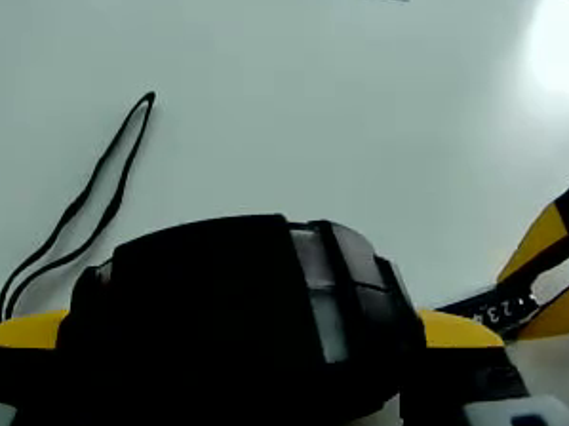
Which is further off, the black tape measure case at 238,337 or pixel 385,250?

pixel 385,250

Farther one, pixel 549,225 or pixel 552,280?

pixel 552,280

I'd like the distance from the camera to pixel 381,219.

roughly 19.9 cm

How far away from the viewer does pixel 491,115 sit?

roughly 29.7 cm

